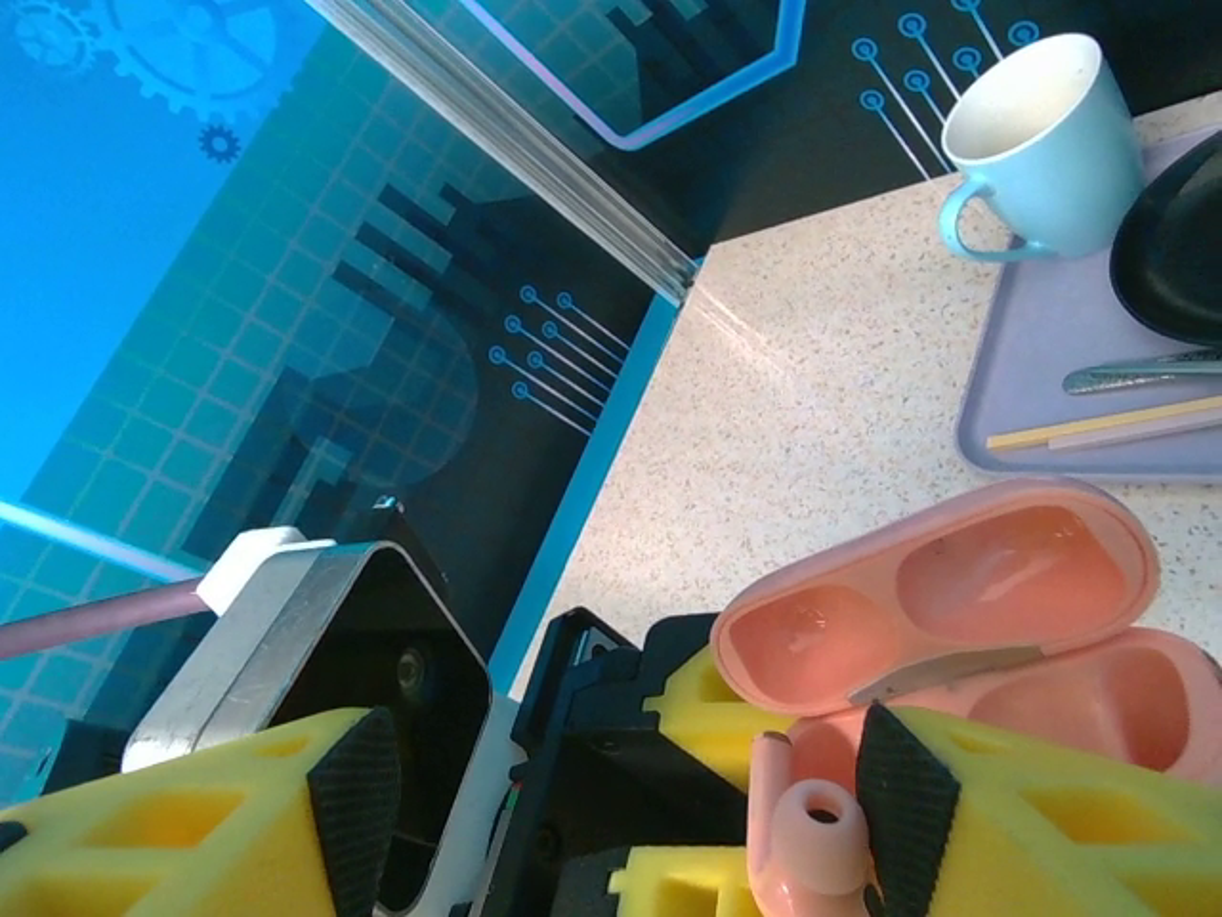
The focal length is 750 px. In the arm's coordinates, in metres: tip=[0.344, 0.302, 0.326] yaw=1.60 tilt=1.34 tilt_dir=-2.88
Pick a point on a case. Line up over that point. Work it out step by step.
Case: pixel (1127, 698)
Spot straight below the gripper: (747, 795)
Error right in the picture ≈ 0.048 m
Error up in the picture ≈ 0.002 m
Picture right, in the arm's axes = (cos(yaw), sin(yaw)) = (cos(1.60), sin(1.60)) = (-0.029, 1.000)
Picture up, in the arm's axes = (-sin(yaw), cos(yaw)) = (-1.000, -0.029)
Move = error right × picture right + error up × picture up = 0.048 × (-0.029, 1.000) + 0.002 × (-1.000, -0.029) = (-0.003, 0.048) m
Goal = tip + move = (0.344, 0.302) + (-0.003, 0.048) = (0.341, 0.350) m
Distance to move = √((-0.003)² + 0.048²) = 0.048 m
Lined up to begin with (within 0.02 m)? 0.048 ≥ 0.02, so no
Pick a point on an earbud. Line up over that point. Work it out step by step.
Earbud: pixel (812, 841)
Spot straight below the gripper: (747, 795)
Error right in the picture ≈ 0.012 m
Error up in the picture ≈ -0.009 m
Picture right, in the arm's axes = (cos(yaw), sin(yaw)) = (cos(1.60), sin(1.60)) = (-0.029, 1.000)
Picture up, in the arm's axes = (-sin(yaw), cos(yaw)) = (-1.000, -0.029)
Move = error right × picture right + error up × picture up = 0.012 × (-0.029, 1.000) + (-0.009) × (-1.000, -0.029) = (0.009, 0.012) m
Goal = tip + move = (0.344, 0.302) + (0.009, 0.012) = (0.353, 0.314) m
Distance to move = √(0.009² + 0.012²) = 0.015 m
Lined up to begin with (within 0.02 m)? 0.015 < 0.02, so yes
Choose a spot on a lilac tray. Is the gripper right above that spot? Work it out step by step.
Lilac tray: pixel (1032, 409)
Spot straight below the gripper: (747, 795)
Error right in the picture ≈ 0.030 m
Error up in the picture ≈ 0.280 m
Picture right, in the arm's axes = (cos(yaw), sin(yaw)) = (cos(1.60), sin(1.60)) = (-0.029, 1.000)
Picture up, in the arm's axes = (-sin(yaw), cos(yaw)) = (-1.000, -0.029)
Move = error right × picture right + error up × picture up = 0.030 × (-0.029, 1.000) + 0.280 × (-1.000, -0.029) = (-0.281, 0.022) m
Goal = tip + move = (0.344, 0.302) + (-0.281, 0.022) = (0.063, 0.324) m
Distance to move = √((-0.281)² + 0.022²) = 0.282 m
Lined up (within 0.02 m)? 0.282 ≥ 0.02, so no
